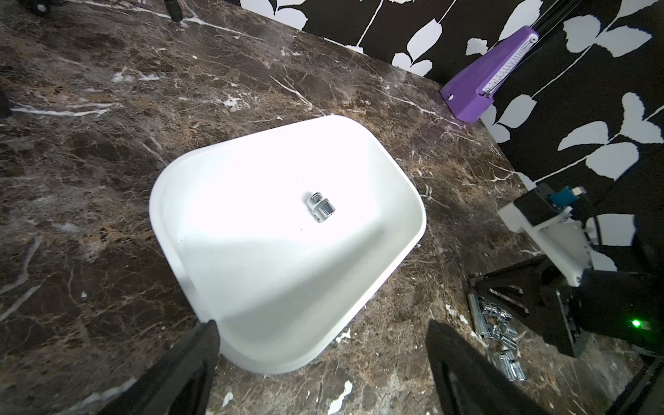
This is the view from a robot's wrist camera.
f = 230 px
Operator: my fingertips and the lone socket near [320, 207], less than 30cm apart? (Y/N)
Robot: Y.
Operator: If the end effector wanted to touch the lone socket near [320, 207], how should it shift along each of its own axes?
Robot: 0.6cm left / 3.8cm down / 17.1cm forward.
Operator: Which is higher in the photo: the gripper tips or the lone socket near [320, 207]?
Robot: The lone socket near [320, 207].
